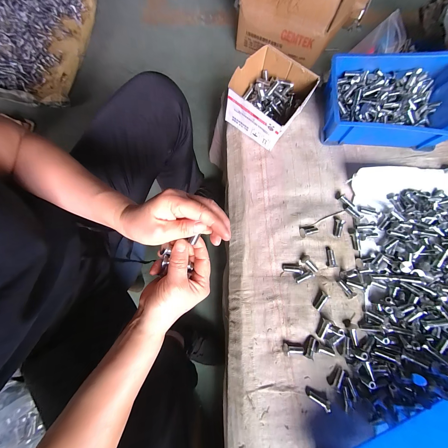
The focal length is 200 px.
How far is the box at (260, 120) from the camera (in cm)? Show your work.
Edges: (291, 58), (240, 131)
Actual span ≈ 18.7 cm
Span in the image = √((291 - 240)² + (131 - 58)²) = 89 px
Distance = focal length × actual span / span in the image = 200 × 18.7 / 89 = 42.0 cm
